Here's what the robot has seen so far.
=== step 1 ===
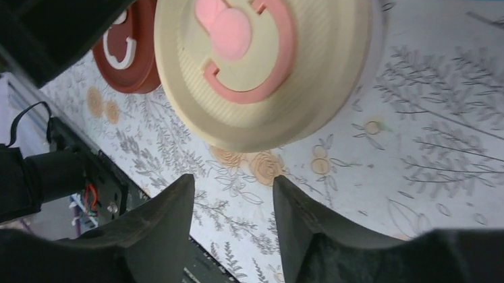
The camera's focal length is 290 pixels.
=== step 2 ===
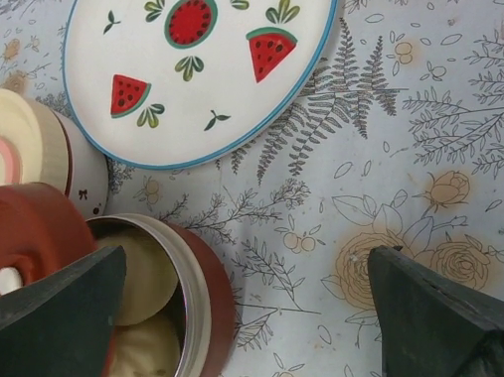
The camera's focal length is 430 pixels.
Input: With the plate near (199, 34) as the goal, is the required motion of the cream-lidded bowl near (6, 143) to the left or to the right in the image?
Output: right
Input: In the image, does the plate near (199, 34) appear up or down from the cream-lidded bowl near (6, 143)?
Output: up
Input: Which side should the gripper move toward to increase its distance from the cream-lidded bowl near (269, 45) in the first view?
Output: left
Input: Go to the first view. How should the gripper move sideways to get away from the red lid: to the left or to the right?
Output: right
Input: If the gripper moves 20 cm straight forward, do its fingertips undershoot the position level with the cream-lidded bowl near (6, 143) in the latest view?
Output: No.
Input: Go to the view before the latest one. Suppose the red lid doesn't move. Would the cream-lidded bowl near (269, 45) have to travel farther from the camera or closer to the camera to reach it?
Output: farther
